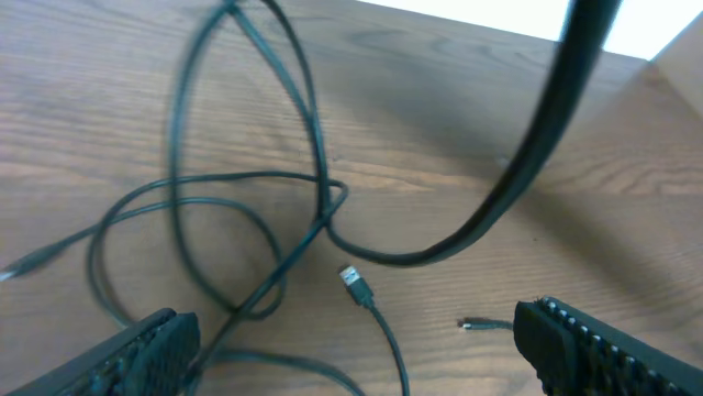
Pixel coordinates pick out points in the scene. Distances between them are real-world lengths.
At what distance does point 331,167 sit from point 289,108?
0.08m

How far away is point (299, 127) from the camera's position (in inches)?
14.24

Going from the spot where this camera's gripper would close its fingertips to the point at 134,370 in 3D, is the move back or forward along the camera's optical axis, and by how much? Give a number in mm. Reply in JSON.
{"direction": "back", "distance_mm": 24}

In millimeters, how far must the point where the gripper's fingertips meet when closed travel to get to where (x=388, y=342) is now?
191

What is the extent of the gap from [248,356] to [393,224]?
0.16m

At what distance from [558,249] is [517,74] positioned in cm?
30.8

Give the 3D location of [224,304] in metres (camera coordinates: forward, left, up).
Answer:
(0.251, 0.091, -0.074)

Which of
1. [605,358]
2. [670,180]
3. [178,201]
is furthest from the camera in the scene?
[670,180]

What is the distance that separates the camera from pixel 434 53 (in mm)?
515

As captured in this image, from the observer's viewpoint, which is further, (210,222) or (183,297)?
(210,222)

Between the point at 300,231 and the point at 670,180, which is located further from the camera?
the point at 670,180

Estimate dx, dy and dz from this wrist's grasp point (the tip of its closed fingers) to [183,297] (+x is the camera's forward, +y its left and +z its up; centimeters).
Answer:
(15.0, 11.7, -3.4)

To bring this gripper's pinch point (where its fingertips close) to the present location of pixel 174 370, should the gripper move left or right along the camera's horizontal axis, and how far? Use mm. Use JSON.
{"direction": "left", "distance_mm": 43}

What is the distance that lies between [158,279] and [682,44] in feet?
3.16

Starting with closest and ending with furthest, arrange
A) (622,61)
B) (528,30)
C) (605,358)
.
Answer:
(605,358), (528,30), (622,61)

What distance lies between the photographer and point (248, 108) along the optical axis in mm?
357

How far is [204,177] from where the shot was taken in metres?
0.30

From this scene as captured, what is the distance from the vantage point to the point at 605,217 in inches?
16.69

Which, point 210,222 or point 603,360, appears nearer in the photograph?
point 603,360

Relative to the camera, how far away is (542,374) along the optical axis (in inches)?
3.40

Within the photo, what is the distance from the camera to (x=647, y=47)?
70.9 centimetres

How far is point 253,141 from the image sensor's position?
0.34 m

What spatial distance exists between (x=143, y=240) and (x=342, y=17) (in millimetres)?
396

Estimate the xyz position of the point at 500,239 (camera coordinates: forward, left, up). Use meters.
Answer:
(0.357, -0.146, -0.040)

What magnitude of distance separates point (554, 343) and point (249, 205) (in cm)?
25.8

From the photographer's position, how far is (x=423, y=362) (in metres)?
0.27

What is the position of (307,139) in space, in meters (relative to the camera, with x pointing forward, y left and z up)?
(0.357, 0.047, 0.060)
